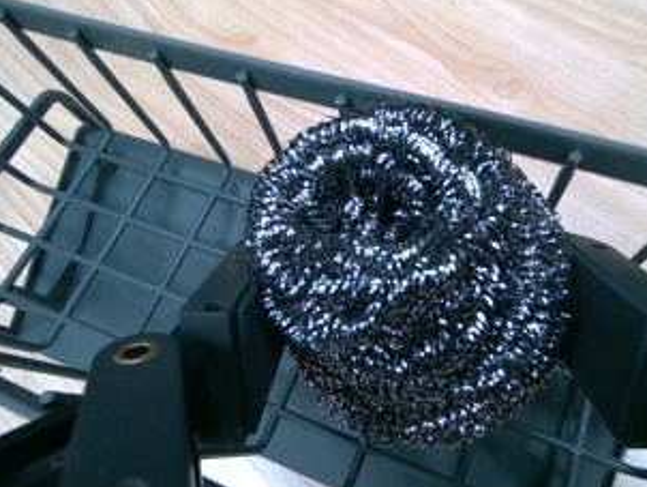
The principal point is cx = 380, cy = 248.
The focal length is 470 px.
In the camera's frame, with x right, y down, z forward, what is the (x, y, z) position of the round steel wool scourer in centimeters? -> (0.4, -0.1, 7.4)
